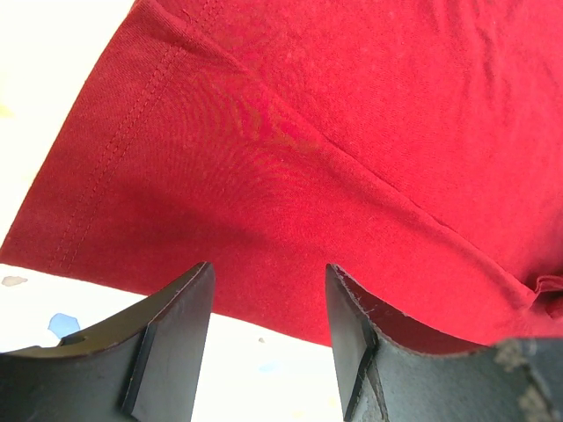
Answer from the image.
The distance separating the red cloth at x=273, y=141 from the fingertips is 7.1 centimeters.
